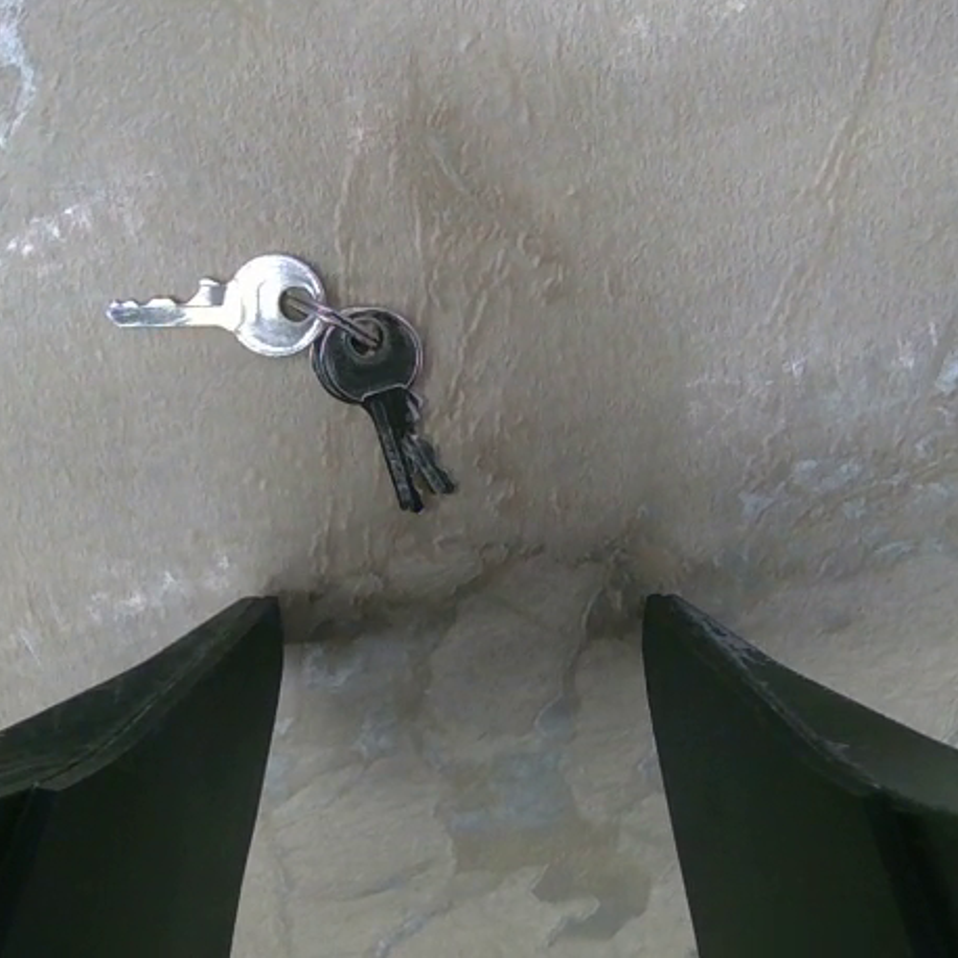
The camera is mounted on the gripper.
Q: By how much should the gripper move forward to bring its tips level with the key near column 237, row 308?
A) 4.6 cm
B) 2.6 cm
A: B
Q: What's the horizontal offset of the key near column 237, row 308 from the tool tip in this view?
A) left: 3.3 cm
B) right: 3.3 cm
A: A
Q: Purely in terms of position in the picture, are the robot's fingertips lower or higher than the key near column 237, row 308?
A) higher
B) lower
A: B
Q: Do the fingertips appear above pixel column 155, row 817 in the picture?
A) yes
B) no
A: A
